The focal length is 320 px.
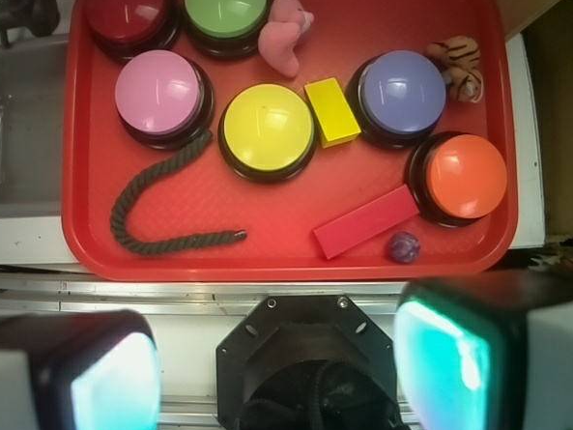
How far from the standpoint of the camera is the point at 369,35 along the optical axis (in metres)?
0.299

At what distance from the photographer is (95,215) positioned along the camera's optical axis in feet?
0.914

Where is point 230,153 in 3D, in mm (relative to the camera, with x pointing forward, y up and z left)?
(263, 51, 46)

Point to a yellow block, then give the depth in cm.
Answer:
[331, 111], 27.7 cm

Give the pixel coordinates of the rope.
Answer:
(119, 215)

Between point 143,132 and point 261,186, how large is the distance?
109 millimetres

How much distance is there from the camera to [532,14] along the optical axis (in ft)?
0.849

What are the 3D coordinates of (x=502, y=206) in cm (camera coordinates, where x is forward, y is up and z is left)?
(28.7, 0.8, -19.9)

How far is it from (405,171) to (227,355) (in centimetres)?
22.4

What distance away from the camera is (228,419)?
25.5 centimetres

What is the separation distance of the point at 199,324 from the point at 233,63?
239mm

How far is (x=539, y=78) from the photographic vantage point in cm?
29.6

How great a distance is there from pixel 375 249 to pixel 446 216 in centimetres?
6.7

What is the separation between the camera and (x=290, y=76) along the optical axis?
0.291 meters

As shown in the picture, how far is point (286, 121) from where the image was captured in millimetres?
260

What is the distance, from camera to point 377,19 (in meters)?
0.300
